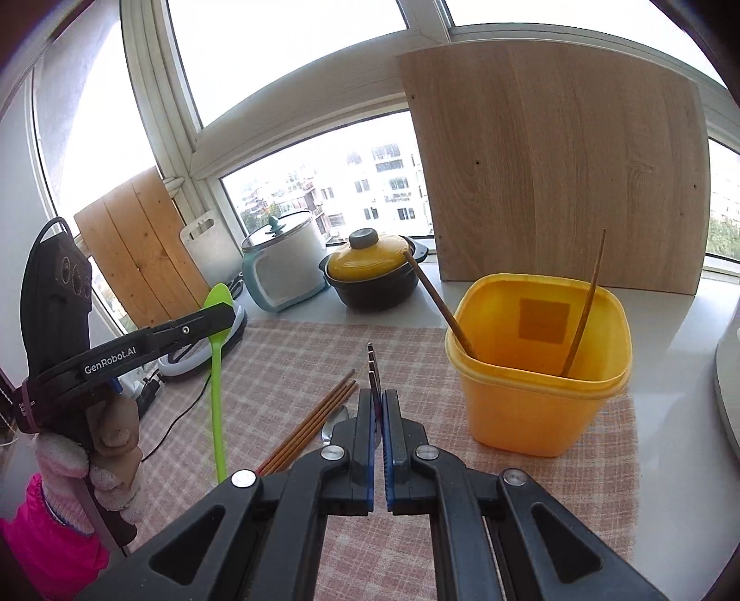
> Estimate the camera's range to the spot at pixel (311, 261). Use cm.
about 55.0 cm
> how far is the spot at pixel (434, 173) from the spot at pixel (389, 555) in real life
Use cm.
about 49.8 cm
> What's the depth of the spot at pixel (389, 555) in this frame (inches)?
about 7.6 in
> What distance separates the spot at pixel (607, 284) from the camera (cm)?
about 36.3 cm
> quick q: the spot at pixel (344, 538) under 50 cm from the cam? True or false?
true
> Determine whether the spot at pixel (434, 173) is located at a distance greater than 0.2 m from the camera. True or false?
true
